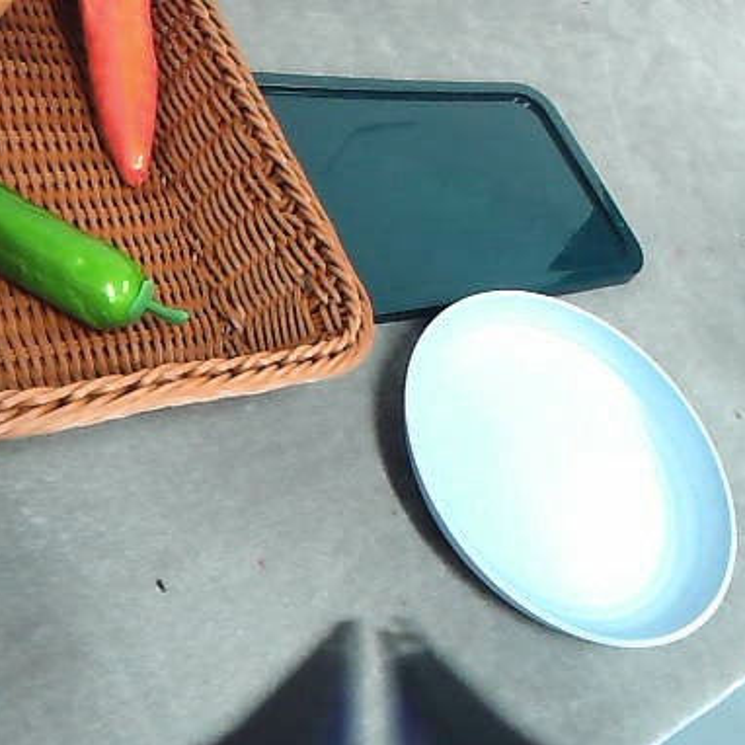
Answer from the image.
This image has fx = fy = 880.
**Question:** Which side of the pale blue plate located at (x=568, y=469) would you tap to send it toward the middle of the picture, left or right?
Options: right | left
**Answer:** right

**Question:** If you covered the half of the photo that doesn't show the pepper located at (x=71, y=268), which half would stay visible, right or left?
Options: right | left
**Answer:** left

